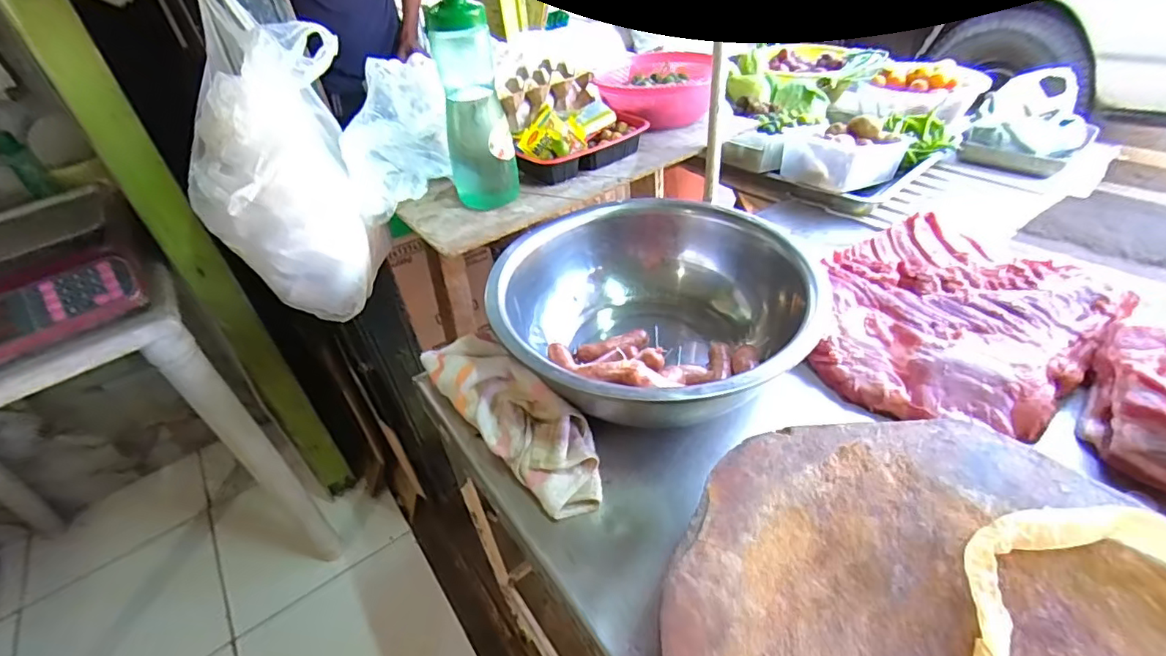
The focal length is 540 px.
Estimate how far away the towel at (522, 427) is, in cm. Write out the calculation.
Edges: (450, 342), (597, 508)
Physical size ~ 25.4 cm
Size in the image = sqrt((597 - 450)**2 + (508 - 342)**2) = 222 px
Depth = focal length * physical size / size in the image = 540 * 25.4 / 222 = 61.8 cm
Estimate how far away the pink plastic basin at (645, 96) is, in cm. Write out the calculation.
Edges: (593, 81), (711, 81)
Physical size ~ 21.0 cm
Size in the image = 711 - 593 = 118 px
Depth = focal length * physical size / size in the image = 540 * 21.0 / 118 = 96.1 cm
